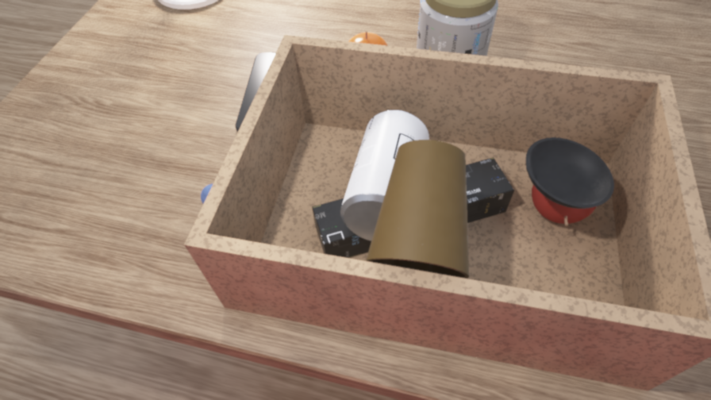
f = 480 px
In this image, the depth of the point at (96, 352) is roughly 112 centimeters.
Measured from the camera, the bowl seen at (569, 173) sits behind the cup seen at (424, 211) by 11 centimeters.
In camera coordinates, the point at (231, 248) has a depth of 36 centimeters.
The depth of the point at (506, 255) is 48 centimeters.
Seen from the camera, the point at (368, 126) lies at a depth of 49 centimeters.
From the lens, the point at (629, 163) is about 48 centimeters away.
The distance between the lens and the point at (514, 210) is 51 centimeters.
